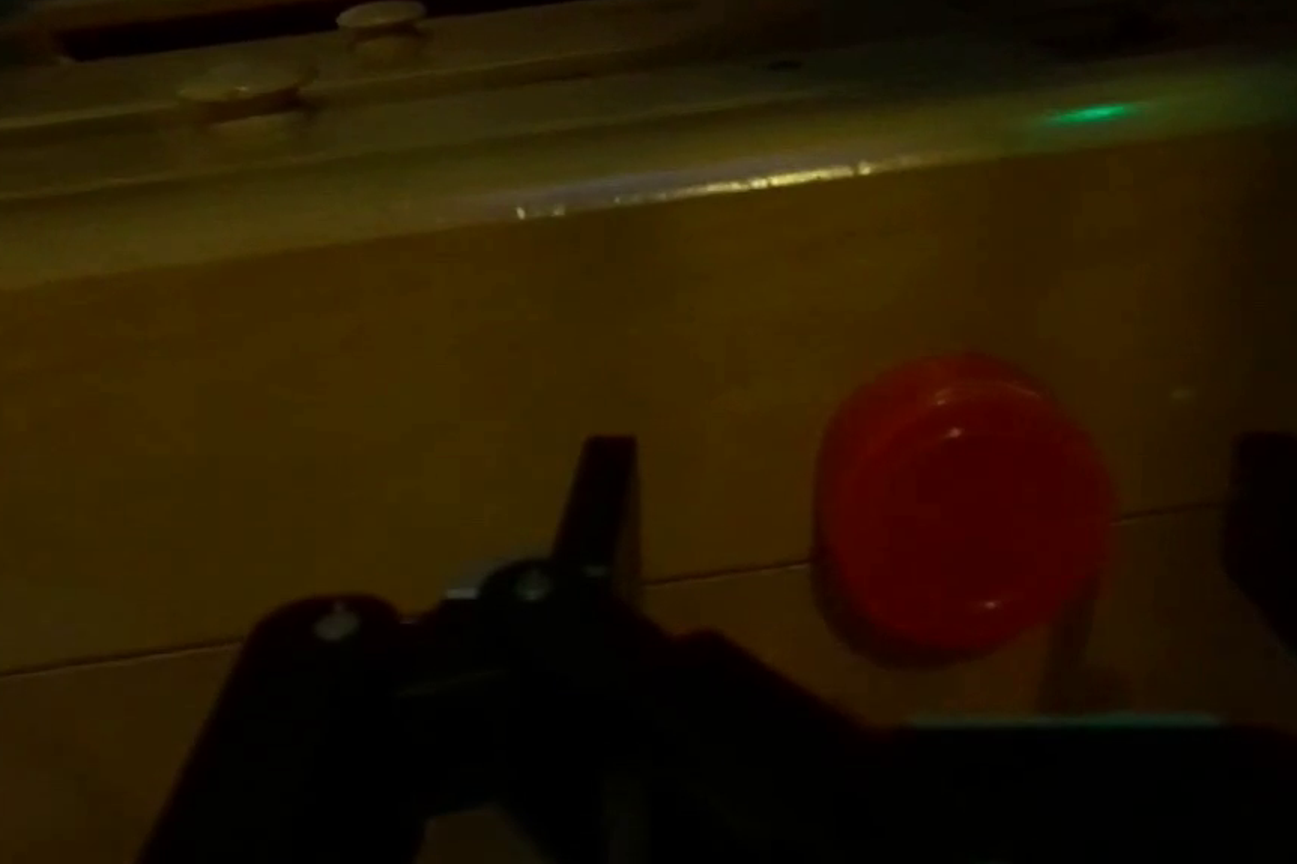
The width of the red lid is 5.3cm.
